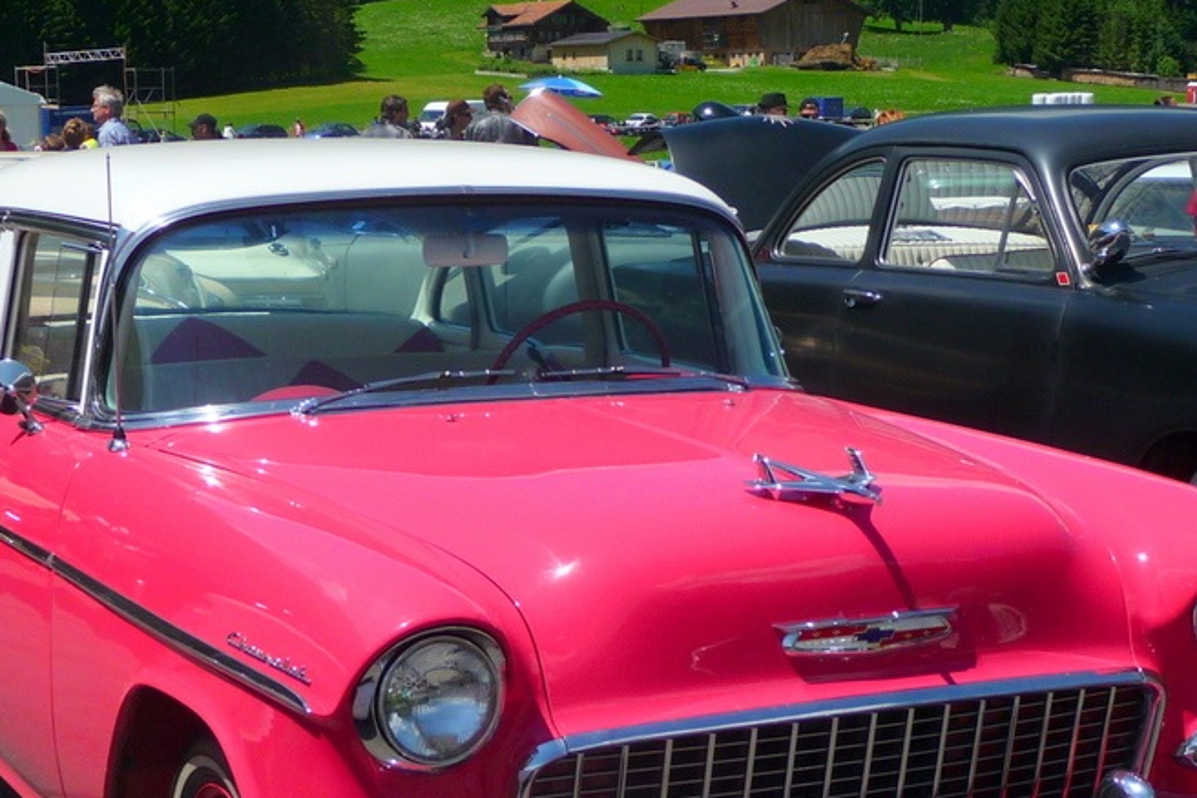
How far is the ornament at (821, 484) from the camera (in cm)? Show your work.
Opposite edges: (749, 481), (882, 490)
True size ~ 20.3 cm
Apparent size = sqrt((882 - 749)**2 + (490 - 481)**2) = 133 px
Focal length ~ 2370 px
Distance = focal length * true size / apparent size = 2370 * 20.3 / 133 = 361.7 cm
